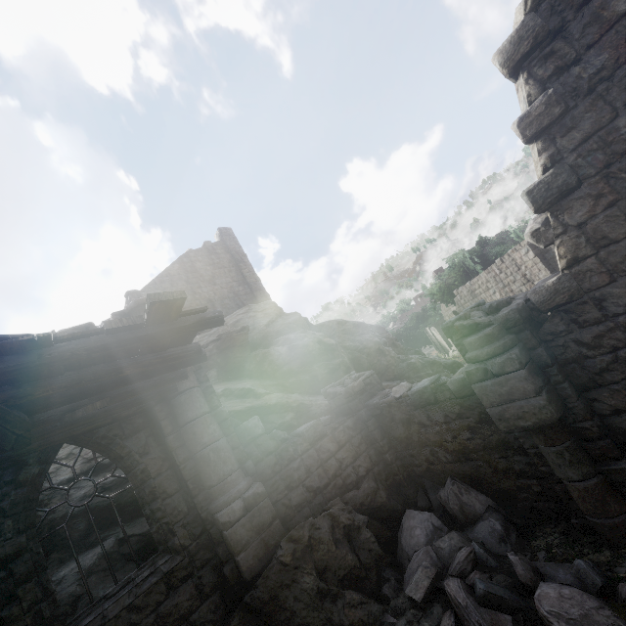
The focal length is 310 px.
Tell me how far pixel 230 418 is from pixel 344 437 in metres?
3.24

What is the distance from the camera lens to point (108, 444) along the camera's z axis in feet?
20.2

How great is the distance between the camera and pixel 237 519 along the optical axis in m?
5.91

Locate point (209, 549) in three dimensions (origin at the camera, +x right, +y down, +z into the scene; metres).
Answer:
(-2.01, 4.61, 6.11)

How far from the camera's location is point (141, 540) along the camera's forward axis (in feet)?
23.6

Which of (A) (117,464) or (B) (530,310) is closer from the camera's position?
(B) (530,310)

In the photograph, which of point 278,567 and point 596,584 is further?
point 278,567

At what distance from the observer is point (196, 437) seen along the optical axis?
6438 mm

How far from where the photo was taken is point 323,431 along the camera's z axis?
8.42 metres

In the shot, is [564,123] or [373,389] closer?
[564,123]

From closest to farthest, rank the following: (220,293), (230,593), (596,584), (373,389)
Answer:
(596,584) < (230,593) < (373,389) < (220,293)

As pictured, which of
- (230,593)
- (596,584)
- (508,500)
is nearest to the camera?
(596,584)

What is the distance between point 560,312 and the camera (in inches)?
202

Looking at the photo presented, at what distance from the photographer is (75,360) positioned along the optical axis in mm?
3256

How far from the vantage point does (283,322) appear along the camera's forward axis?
18.2 meters

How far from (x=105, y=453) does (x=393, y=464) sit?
699cm

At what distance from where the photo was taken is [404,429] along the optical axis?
839 cm

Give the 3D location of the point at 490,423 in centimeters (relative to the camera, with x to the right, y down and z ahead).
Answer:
(371, 230, 654)

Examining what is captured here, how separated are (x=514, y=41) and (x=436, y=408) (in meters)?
6.87

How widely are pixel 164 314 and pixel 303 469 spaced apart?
19.2ft

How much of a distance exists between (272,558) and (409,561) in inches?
113

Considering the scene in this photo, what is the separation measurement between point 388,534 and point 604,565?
164 inches

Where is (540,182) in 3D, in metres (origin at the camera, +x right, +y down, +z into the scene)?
(3.49, -2.00, 4.80)
